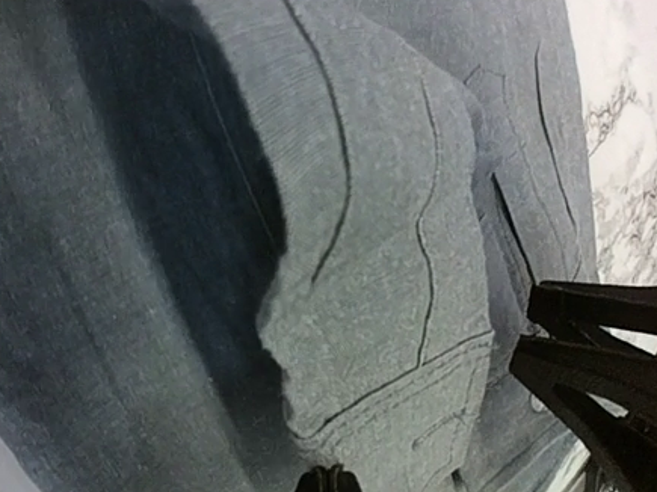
Q1. What's the distance from my viewpoint to the spot at pixel x=112, y=361 in cm?
A1. Approximately 10.6 cm.

Q2. How far is the spot at pixel x=219, y=219 away from the spot at pixel x=571, y=305 in cm?
A2. My estimate is 10.7 cm.

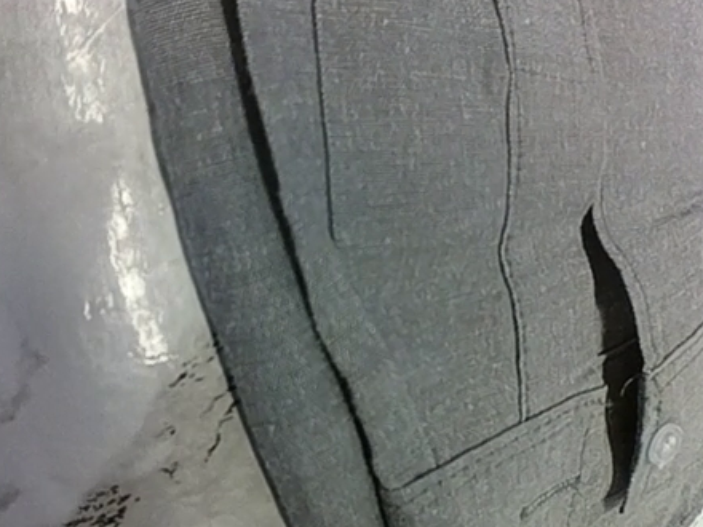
Q3. What's the distance from my viewpoint to the spot at pixel x=488, y=385 in cm?
A3. Approximately 9.8 cm.

Q4. How far is the spot at pixel x=488, y=385 away from the spot at pixel x=697, y=293 in cm?
A4. My estimate is 8.2 cm.

